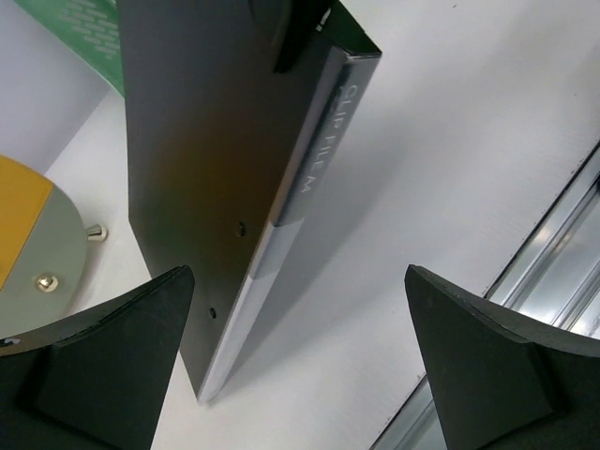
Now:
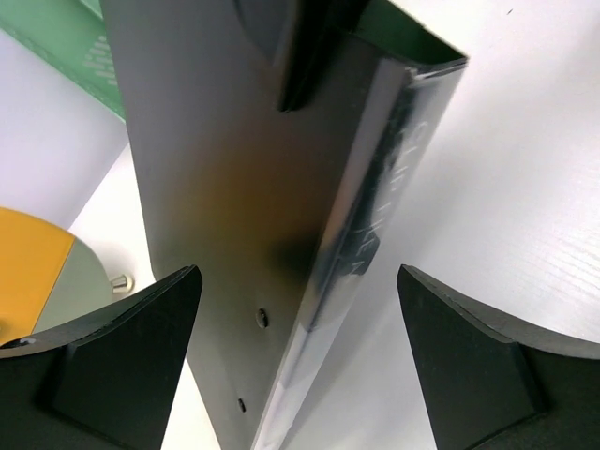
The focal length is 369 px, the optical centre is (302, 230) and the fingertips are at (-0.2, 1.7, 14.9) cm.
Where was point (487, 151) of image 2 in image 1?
[427, 122]
